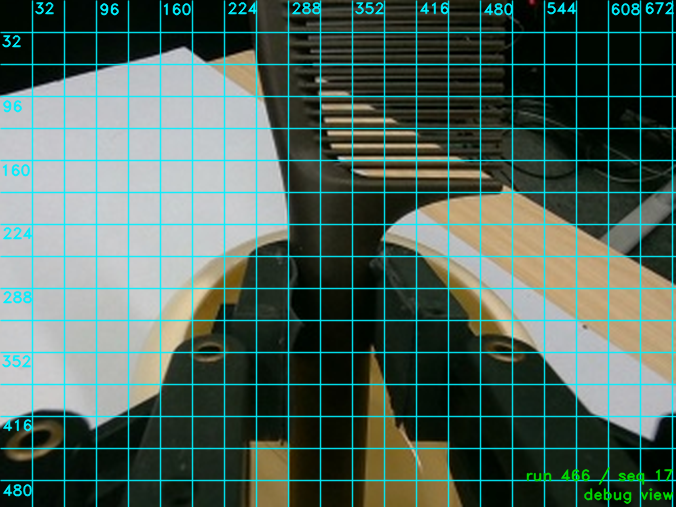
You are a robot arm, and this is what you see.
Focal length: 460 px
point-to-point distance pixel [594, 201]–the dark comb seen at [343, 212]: 1519 mm
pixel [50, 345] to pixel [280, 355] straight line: 181 mm
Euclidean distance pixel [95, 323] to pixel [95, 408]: 45 mm
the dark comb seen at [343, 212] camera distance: 90 mm
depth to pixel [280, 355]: 73 mm
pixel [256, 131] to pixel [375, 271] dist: 273 mm
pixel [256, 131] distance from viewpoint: 341 mm
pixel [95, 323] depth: 213 mm
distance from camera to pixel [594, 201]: 1409 mm
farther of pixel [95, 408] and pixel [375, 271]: Pixel [95, 408]
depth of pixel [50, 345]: 201 mm
